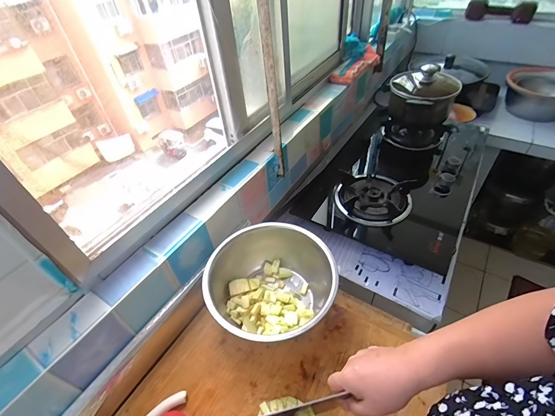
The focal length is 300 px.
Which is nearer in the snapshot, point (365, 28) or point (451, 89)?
point (451, 89)

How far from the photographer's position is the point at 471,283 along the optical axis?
59.17 inches

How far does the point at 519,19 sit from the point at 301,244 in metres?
1.400

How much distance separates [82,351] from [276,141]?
1.680ft

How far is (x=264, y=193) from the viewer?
28.15 inches

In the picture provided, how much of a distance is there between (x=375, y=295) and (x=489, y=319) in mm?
417

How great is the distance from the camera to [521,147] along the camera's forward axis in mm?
1190

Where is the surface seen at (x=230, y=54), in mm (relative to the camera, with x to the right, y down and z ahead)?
(-91, -299, 575)

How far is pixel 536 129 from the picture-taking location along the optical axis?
1.199 metres

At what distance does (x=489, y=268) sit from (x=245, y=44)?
1.639 m

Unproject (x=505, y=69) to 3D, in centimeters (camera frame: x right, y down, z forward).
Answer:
(109.7, -67.0, 142.4)

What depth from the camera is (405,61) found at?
1.589 m

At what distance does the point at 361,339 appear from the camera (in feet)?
1.780

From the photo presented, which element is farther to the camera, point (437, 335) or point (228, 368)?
point (228, 368)

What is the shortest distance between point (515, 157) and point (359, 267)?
0.983m

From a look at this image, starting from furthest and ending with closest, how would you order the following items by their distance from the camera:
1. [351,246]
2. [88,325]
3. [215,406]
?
1. [351,246]
2. [215,406]
3. [88,325]

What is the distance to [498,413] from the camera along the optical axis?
0.243 meters

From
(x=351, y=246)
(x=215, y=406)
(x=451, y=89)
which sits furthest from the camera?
(x=451, y=89)

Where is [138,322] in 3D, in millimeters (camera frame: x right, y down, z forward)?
(-233, 191, 496)

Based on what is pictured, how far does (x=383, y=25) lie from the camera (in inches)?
43.37

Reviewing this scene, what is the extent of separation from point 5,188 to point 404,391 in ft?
1.619

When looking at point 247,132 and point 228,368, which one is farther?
point 247,132

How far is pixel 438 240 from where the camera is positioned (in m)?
0.748
